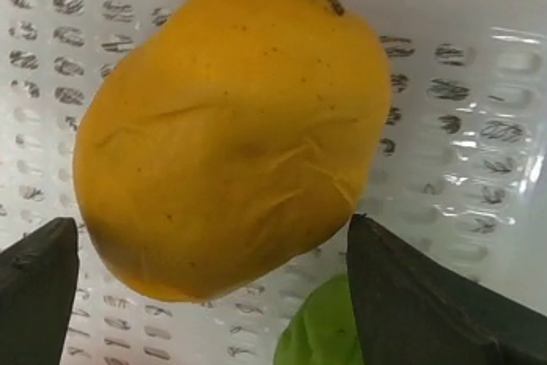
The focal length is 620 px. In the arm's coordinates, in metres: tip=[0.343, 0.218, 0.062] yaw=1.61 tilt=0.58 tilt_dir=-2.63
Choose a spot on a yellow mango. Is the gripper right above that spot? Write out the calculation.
Yellow mango: pixel (225, 151)
Going straight down, the gripper lands at: (211, 231)
Error right in the picture ≈ 0.007 m
Error up in the picture ≈ 0.027 m
Picture right, in the arm's axes = (cos(yaw), sin(yaw)) = (cos(1.61), sin(1.61)) = (-0.039, 0.999)
Picture up, in the arm's axes = (-sin(yaw), cos(yaw)) = (-0.999, -0.039)
Move = error right × picture right + error up × picture up = 0.007 × (-0.039, 0.999) + 0.027 × (-0.999, -0.039) = (-0.027, 0.006) m
New position = tip + move = (0.343, 0.218) + (-0.027, 0.006) = (0.316, 0.224) m
Distance to move = √((-0.027)² + 0.006²) = 0.028 m
Lined up (within 0.02 m)? 0.028 ≥ 0.02, so no
